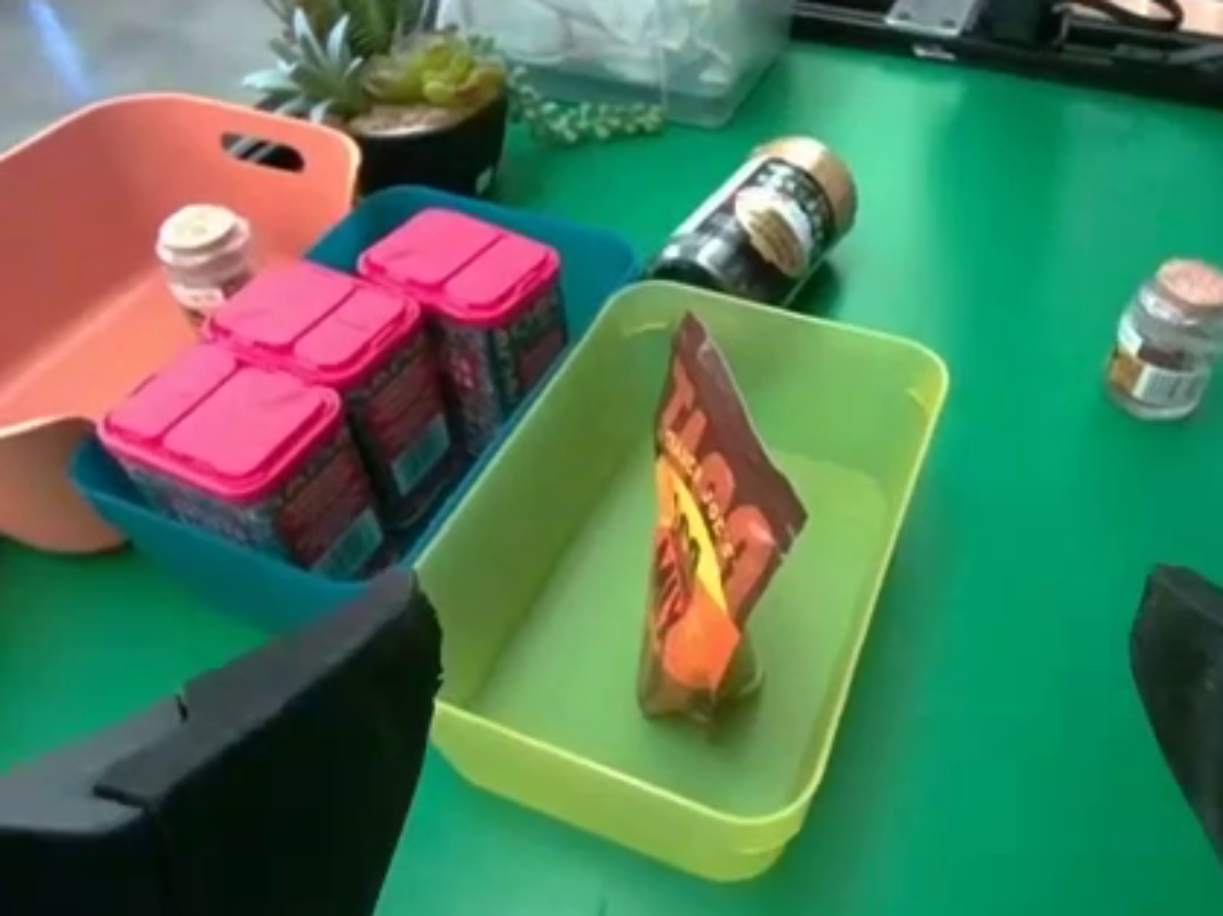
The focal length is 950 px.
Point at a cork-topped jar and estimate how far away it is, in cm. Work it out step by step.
Position in the image: (1169, 339)
Edge pixels: (1134, 416), (1206, 263)
Apparent size = sqrt((1206 - 1134)^2 + (416 - 263)^2) = 169 px
Physical size ≈ 6.8 cm
Distance = focal length * physical size / apparent size = 950 * 6.8 / 169 = 38.2 cm
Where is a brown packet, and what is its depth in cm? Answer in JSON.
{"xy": [704, 552], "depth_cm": 24.6}
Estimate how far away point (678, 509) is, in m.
0.260
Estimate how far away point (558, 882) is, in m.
0.275
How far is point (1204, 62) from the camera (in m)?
0.598
